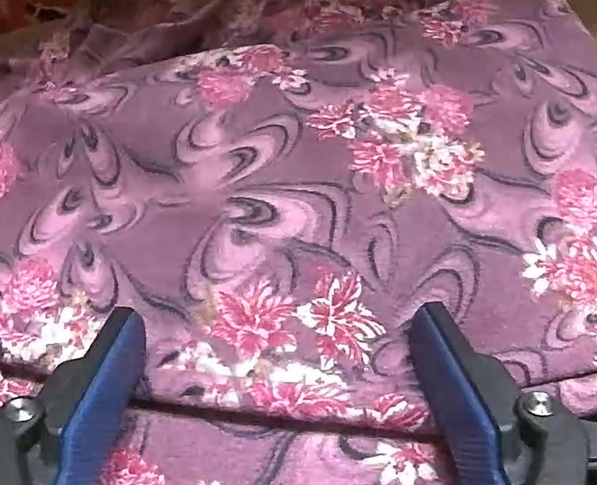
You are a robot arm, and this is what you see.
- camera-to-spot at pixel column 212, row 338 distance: 0.116 meters
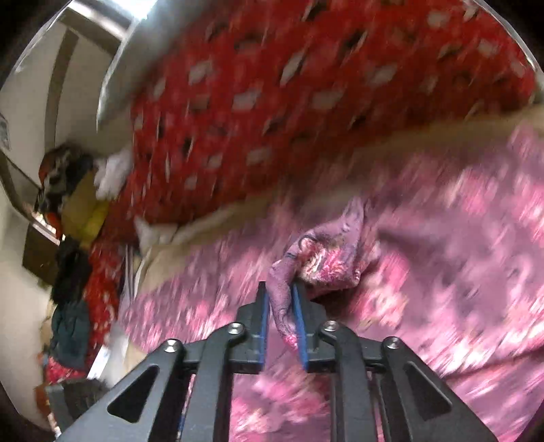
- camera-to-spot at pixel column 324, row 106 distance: 0.244 meters
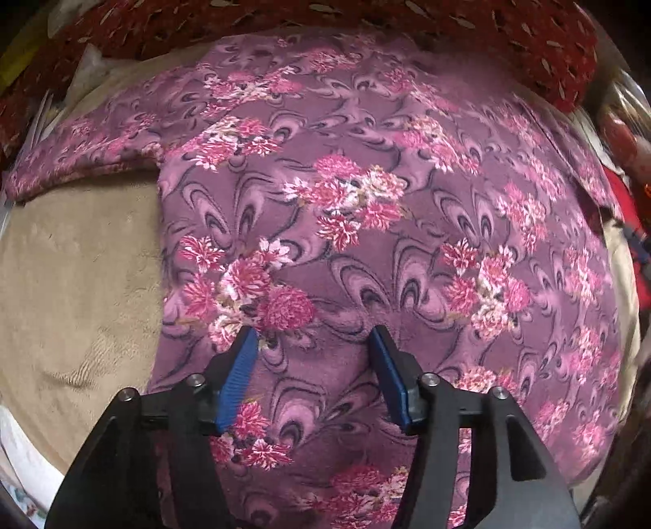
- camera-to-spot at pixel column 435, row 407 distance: 0.061 meters
